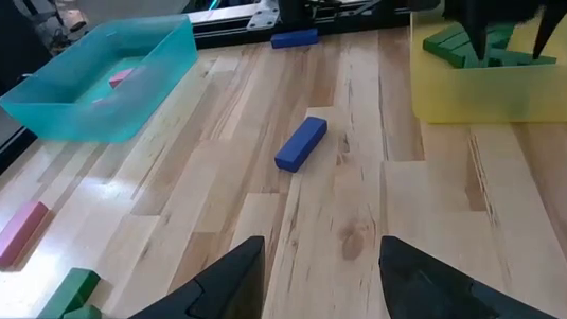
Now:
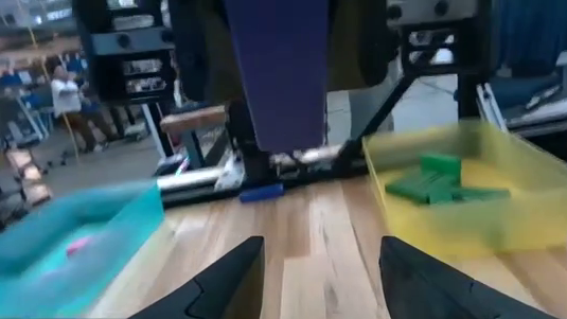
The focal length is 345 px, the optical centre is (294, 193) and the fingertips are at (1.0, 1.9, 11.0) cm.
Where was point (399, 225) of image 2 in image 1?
[423, 87]
